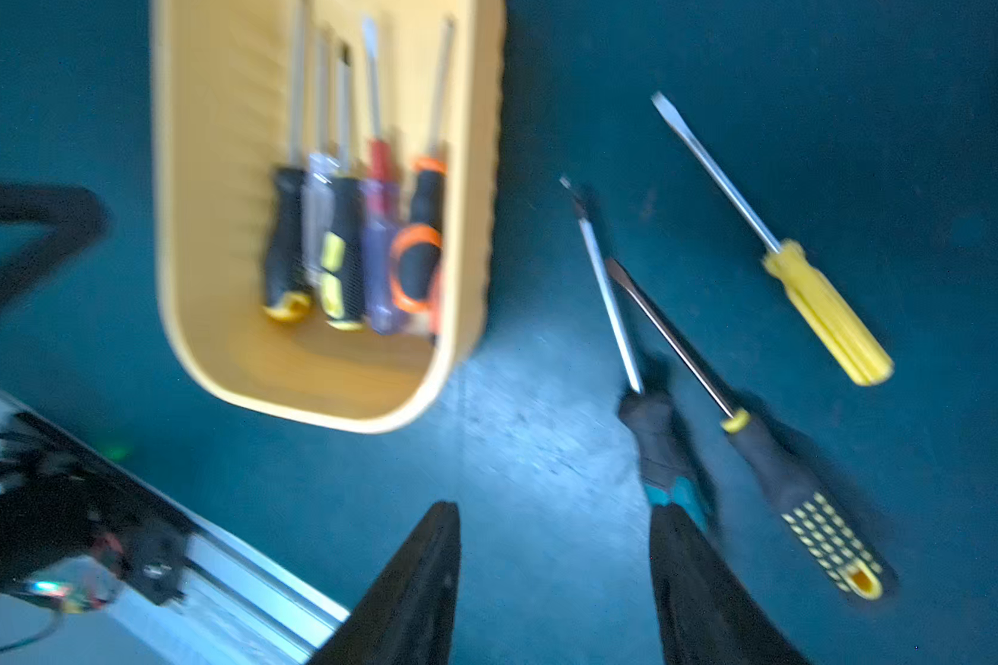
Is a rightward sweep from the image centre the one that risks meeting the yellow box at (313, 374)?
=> No
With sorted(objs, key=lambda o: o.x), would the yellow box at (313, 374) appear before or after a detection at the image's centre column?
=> Before
